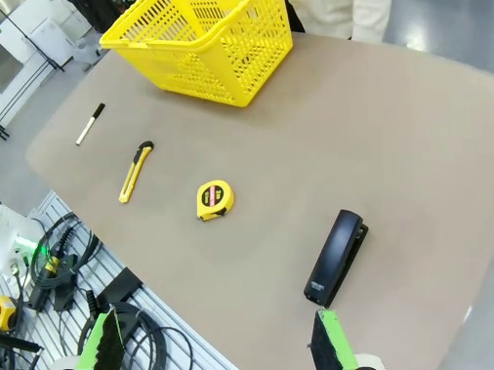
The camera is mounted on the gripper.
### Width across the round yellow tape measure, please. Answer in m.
around 0.06 meters

